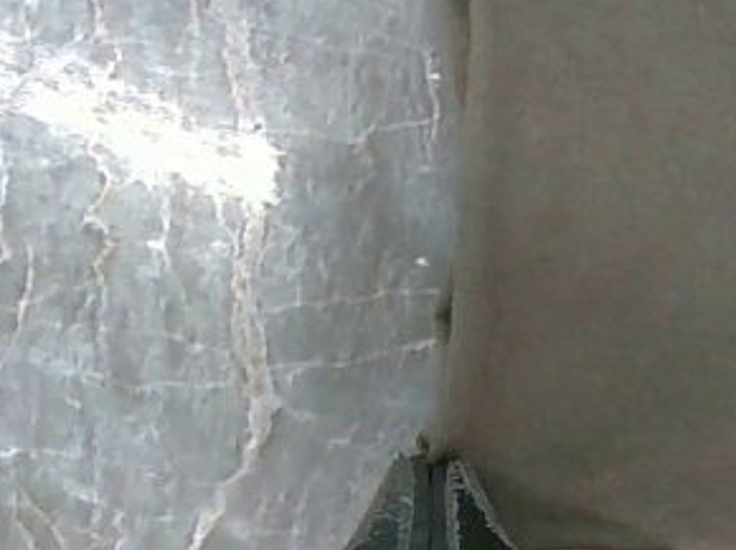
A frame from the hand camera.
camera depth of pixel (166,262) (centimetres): 16
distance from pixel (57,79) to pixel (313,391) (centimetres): 6
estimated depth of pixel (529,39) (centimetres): 15
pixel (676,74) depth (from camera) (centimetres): 14
